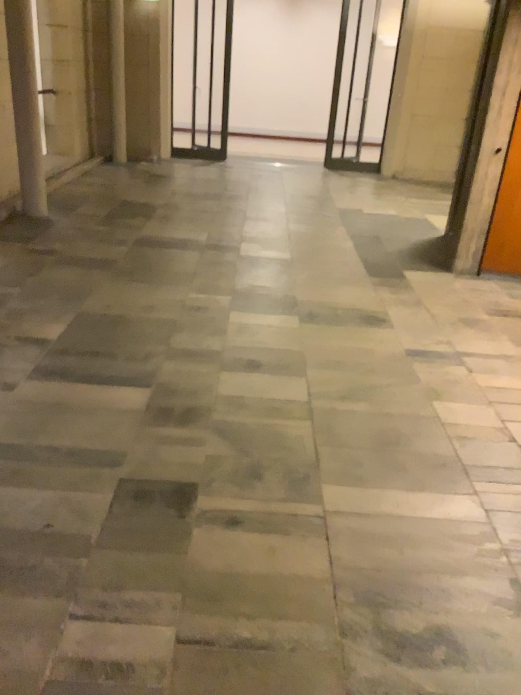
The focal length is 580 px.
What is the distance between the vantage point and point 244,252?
4773mm

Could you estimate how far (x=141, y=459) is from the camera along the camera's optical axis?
7.36 feet

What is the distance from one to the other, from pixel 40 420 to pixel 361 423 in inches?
54.0

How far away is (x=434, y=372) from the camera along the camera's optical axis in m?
3.11

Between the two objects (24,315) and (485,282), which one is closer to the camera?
(24,315)

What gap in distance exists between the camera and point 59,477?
6.90 feet

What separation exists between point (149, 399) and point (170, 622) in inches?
46.3

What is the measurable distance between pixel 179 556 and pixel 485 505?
113 centimetres

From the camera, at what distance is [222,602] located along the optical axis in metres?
1.67

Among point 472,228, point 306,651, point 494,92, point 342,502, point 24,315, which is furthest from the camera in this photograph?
point 472,228

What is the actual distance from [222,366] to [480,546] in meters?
1.49

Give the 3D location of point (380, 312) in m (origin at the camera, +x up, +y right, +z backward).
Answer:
(0.18, 0.80, -3.84)

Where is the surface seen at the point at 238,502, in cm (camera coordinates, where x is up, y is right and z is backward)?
(-58, -7, -206)

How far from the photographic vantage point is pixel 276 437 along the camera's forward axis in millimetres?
2445

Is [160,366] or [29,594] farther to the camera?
[160,366]

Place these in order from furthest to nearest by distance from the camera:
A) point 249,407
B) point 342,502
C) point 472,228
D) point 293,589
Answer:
point 472,228 > point 249,407 > point 342,502 > point 293,589

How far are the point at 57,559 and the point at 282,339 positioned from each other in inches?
73.1

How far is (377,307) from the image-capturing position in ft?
12.9

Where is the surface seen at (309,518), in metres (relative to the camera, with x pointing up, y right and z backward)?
(-0.62, 0.17, -2.01)

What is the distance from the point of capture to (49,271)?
406 cm

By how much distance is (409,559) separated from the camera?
1871 mm

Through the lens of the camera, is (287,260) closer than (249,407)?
No

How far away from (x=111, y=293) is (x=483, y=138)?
9.95 feet
